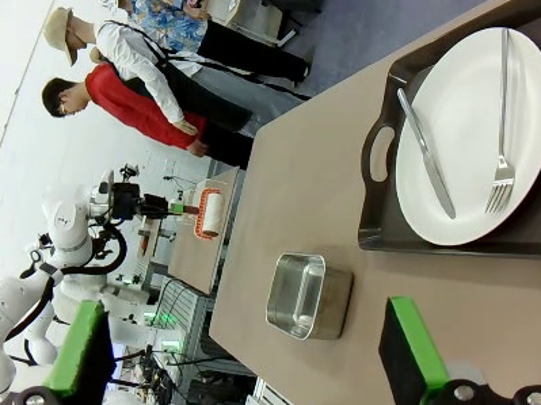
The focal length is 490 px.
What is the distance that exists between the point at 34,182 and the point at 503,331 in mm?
4234

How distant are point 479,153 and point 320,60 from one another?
3.27 metres

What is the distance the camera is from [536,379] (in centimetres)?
37.5

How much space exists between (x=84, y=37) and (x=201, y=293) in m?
1.27

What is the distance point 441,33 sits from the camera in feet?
2.14

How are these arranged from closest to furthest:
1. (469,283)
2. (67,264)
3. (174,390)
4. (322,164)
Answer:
1. (469,283)
2. (322,164)
3. (67,264)
4. (174,390)

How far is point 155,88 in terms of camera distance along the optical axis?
1.98 metres

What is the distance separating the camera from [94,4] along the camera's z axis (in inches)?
168.60

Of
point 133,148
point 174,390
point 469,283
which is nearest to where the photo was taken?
point 469,283

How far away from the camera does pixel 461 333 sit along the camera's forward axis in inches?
19.08

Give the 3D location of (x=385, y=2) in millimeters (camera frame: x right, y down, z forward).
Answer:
(704, -1205, 2755)

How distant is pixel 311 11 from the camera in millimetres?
3920

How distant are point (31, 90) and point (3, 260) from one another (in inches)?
60.56

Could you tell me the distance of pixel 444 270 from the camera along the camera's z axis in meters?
0.54

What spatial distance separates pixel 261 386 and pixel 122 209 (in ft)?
1.89

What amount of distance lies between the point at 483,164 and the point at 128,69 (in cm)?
176.1

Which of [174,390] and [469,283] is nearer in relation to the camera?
[469,283]

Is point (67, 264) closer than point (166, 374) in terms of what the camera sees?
Yes

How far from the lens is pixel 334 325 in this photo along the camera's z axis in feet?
2.25

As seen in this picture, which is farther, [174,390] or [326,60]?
[326,60]

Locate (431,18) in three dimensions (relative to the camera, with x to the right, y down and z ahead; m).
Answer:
(0.807, -0.907, 2.242)

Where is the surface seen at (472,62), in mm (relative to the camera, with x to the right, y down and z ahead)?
(245, -166, 545)

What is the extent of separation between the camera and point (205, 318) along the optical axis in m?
2.19
